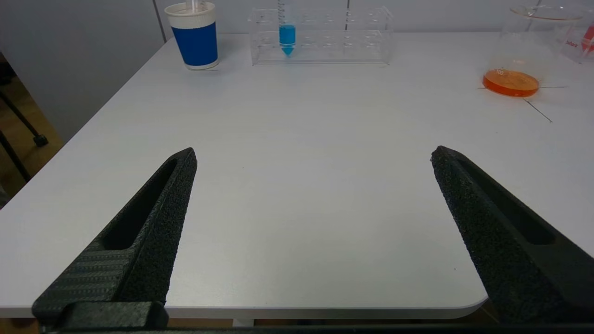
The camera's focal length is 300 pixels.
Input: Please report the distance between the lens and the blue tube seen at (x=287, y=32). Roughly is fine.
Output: Depth: 518 millimetres.
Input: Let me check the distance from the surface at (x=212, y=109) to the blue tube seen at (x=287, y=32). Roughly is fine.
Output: Close to 196 millimetres.
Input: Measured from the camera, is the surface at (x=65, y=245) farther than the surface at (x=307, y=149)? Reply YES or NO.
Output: NO.
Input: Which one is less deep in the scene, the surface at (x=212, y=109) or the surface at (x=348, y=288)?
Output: The surface at (x=348, y=288) is nearer.
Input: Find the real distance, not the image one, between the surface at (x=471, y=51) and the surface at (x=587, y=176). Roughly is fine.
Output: Looks like 324 millimetres.
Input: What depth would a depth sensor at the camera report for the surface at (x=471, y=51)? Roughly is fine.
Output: Estimated at 569 millimetres.
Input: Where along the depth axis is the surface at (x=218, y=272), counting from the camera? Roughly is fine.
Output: The surface at (x=218, y=272) sits about 260 millimetres away.
